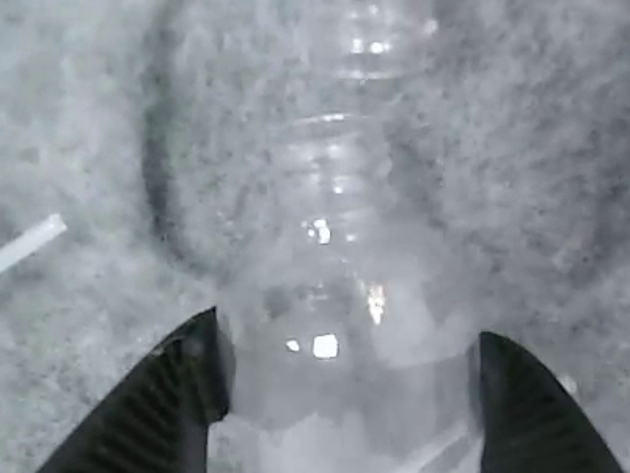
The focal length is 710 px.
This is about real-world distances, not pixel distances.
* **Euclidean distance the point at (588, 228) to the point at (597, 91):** 0.028 m.
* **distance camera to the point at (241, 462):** 0.151 m.
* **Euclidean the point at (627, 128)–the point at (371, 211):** 0.054 m.
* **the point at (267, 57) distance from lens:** 0.126 m.
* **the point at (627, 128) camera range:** 0.137 m.
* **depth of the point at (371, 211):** 0.132 m.
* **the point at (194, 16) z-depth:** 0.122 m.
